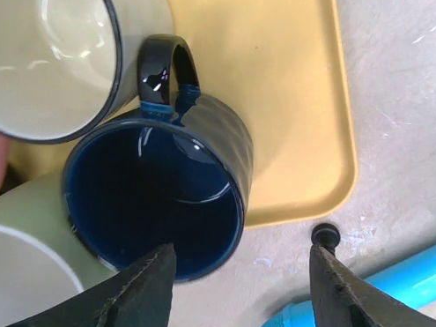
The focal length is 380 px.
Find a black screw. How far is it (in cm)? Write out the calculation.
Pixel: (326, 235)
Edge pixels: (312, 229), (339, 243)
Span in the image = √((339 − 312)² + (243 − 229)²) = 30 px
True span ≈ 2.2 cm
Depth = focal length × true span / span in the image = 380 × 2.2 / 30 = 27.9 cm
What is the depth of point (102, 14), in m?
0.220
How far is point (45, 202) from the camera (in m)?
0.197
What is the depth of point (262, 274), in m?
0.301
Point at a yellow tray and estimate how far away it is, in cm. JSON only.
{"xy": [289, 109], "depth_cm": 23.8}
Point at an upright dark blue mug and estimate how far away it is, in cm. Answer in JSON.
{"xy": [157, 198], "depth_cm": 25.0}
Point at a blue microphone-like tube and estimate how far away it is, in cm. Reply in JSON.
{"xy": [429, 278], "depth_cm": 25.3}
